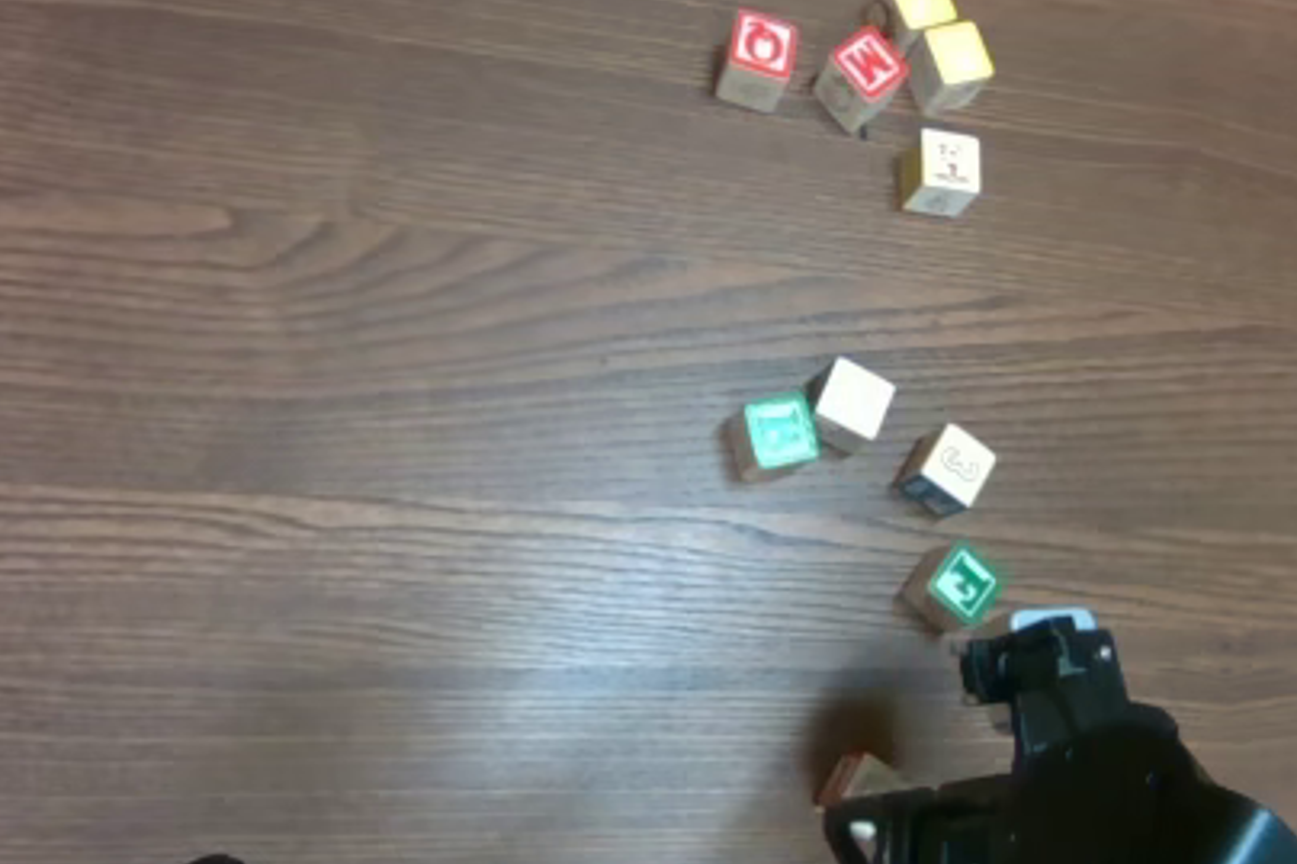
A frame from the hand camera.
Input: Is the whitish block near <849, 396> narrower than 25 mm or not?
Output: no
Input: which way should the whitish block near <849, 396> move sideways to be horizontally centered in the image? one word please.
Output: left
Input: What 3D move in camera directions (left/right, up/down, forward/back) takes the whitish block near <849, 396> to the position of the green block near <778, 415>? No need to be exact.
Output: 32 mm left, then 10 mm down, then 12 mm back
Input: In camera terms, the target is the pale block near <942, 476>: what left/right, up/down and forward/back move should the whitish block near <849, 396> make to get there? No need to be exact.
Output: 43 mm right, then 36 mm down, then 9 mm forward
